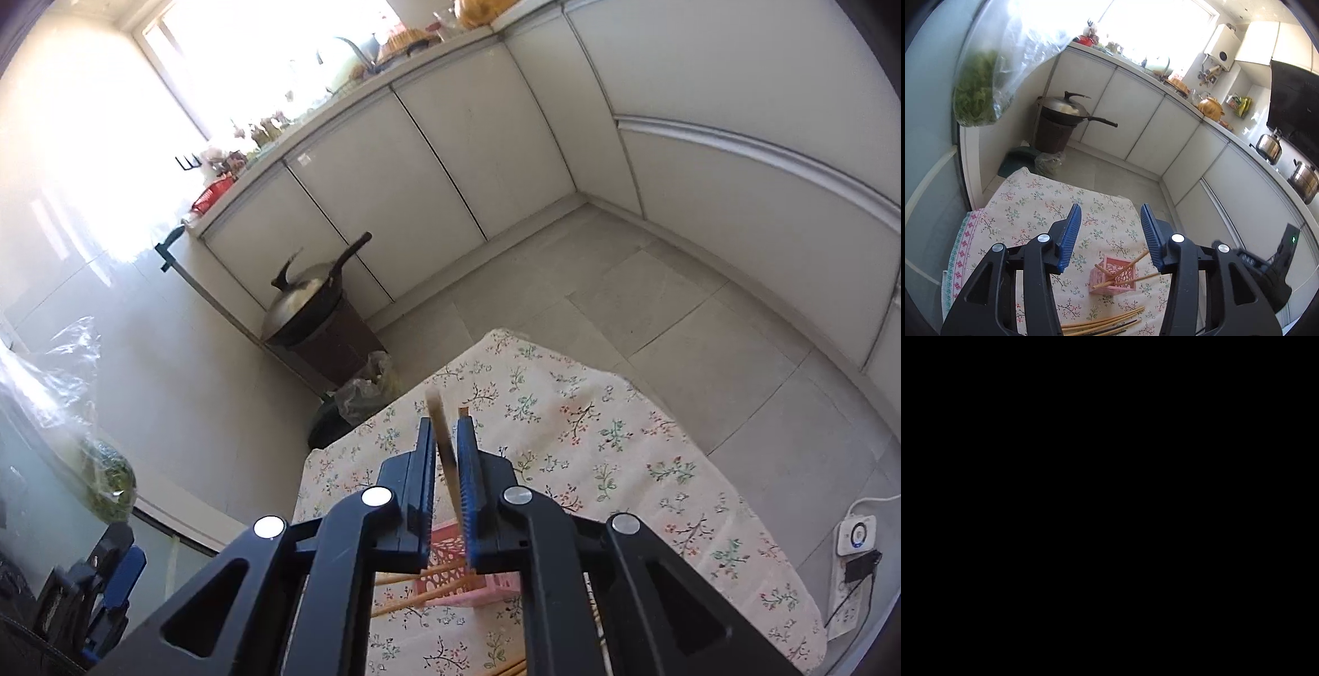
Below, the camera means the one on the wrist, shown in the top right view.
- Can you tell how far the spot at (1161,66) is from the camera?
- About 122.0cm.
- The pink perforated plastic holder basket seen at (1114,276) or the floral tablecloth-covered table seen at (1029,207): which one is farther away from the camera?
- Probably the floral tablecloth-covered table.
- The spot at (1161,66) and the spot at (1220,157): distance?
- 97.9cm or so.
